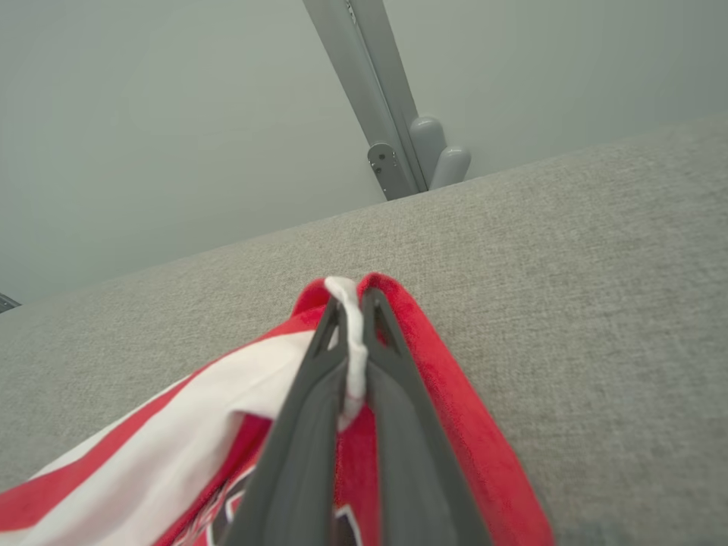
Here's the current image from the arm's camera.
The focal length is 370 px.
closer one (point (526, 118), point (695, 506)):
point (695, 506)
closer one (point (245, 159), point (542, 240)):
point (542, 240)
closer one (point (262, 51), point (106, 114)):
point (262, 51)
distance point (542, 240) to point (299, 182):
41.0 cm
